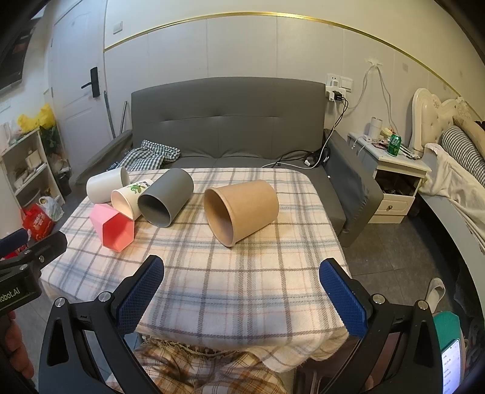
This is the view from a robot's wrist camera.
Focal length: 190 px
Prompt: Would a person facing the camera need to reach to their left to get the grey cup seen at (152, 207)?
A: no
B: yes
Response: A: no

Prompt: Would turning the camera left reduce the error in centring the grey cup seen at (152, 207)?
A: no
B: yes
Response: B: yes

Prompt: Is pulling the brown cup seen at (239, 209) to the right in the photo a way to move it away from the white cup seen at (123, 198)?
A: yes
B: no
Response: A: yes

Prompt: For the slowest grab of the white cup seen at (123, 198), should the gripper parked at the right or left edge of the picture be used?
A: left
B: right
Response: B: right

